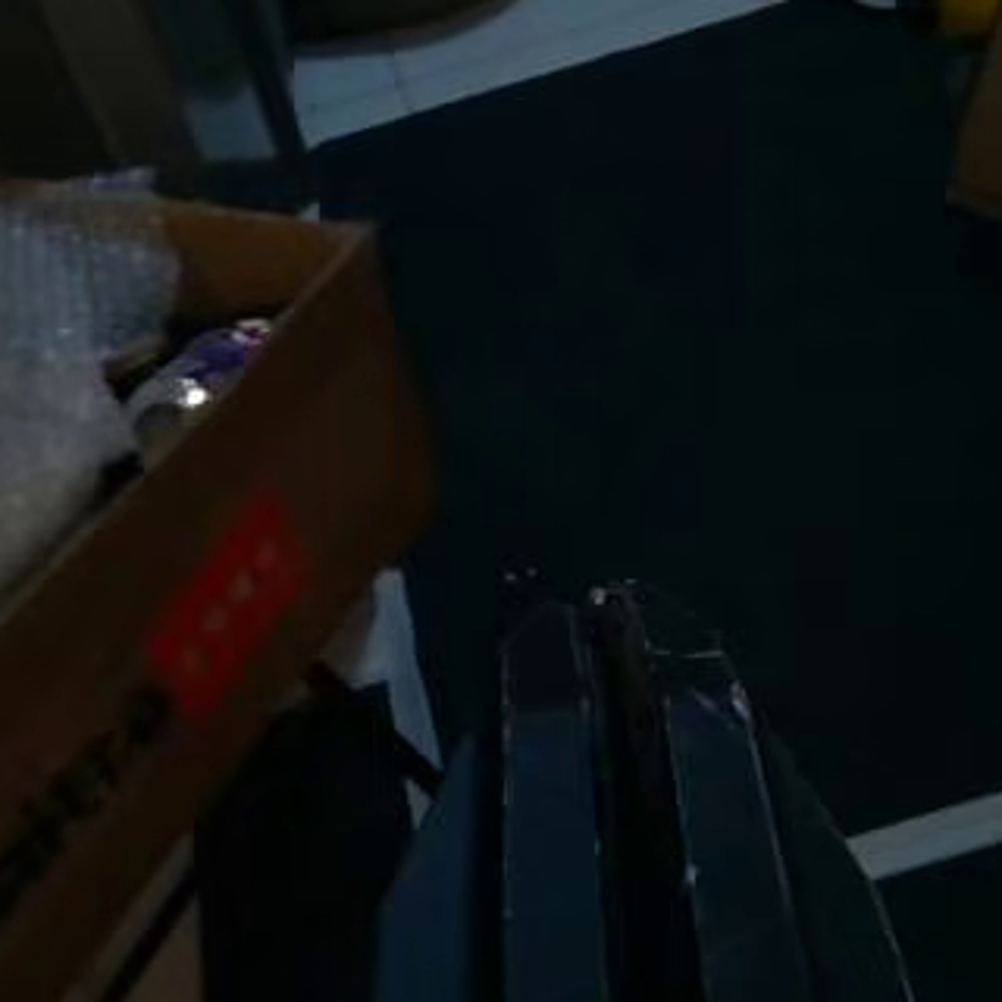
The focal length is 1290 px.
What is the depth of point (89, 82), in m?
0.819
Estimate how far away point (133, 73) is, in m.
0.822
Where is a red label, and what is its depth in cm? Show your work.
Location: (205, 637)
Endpoints: (168, 690), (291, 520)
Apparent span = √((291 - 168)² + (690 - 520)²) = 210 px
Physical span ≈ 9.2 cm
Distance = focal length × physical span / apparent span = 1290 × 9.2 / 210 = 56.5 cm
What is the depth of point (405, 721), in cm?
104.7
